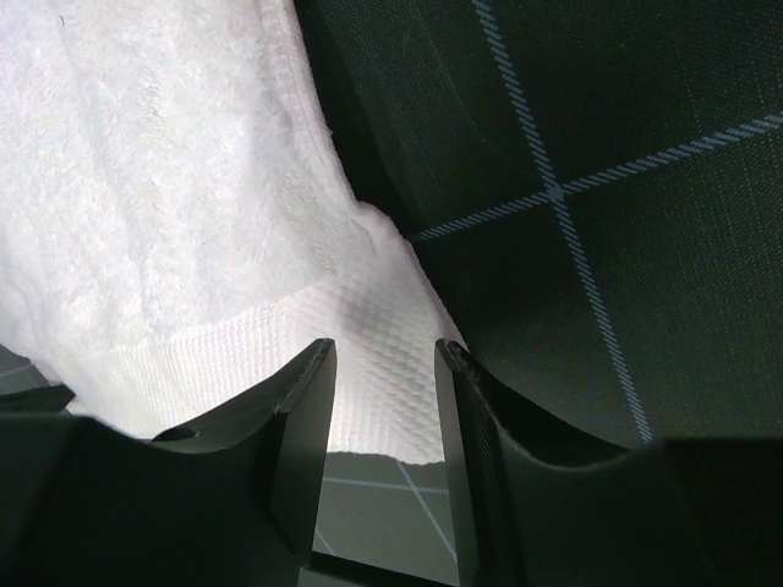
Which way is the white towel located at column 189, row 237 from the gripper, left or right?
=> Left.
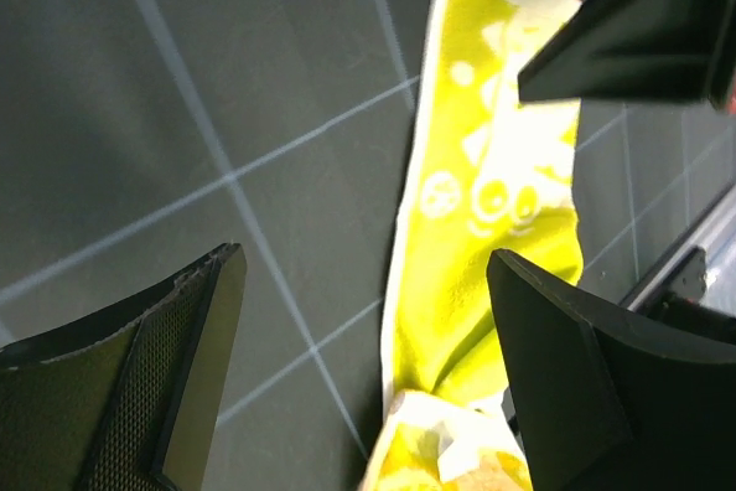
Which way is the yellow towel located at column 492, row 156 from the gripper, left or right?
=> Right.
